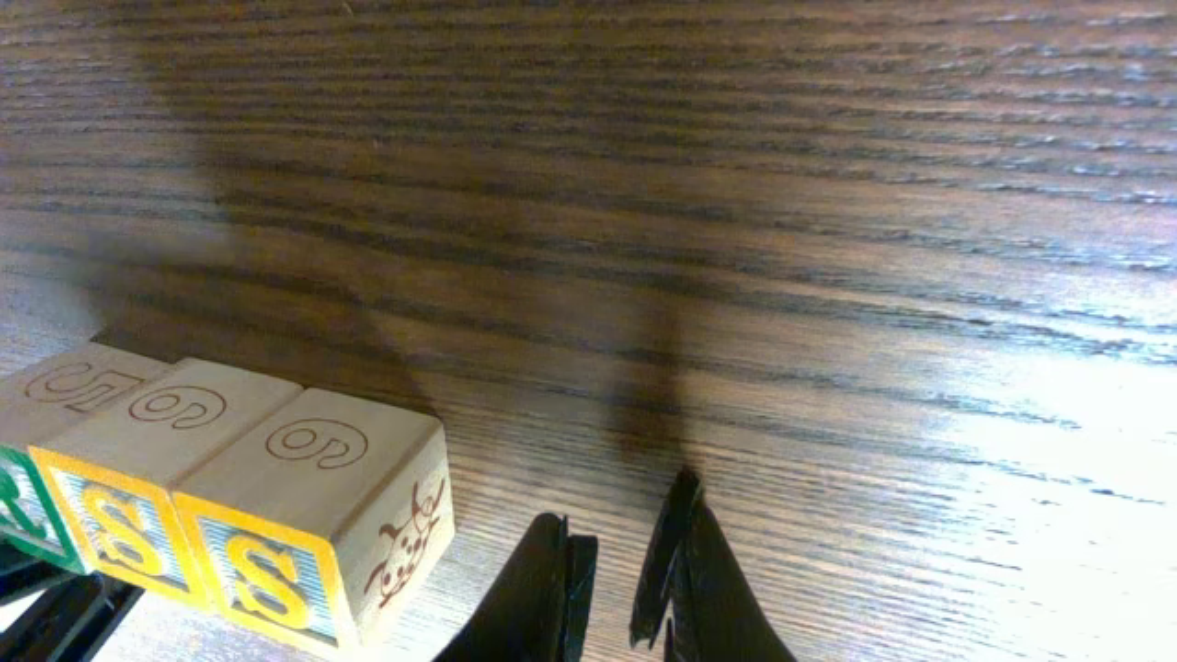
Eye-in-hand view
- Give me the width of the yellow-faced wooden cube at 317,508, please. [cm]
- Somewhere near 4.8 cm.
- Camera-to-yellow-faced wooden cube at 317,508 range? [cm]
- Roughly 9.1 cm from the viewpoint.
